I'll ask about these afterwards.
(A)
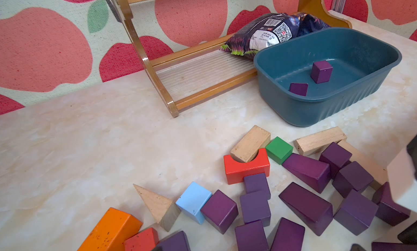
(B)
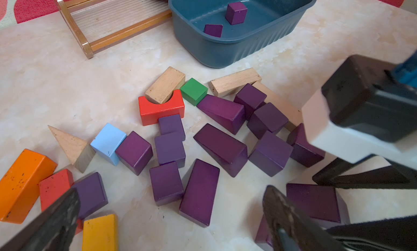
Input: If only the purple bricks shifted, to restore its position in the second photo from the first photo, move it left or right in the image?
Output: left
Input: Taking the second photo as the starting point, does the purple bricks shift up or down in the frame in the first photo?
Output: down
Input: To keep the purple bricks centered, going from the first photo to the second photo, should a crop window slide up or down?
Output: up
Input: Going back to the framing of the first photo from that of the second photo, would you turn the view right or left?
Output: left
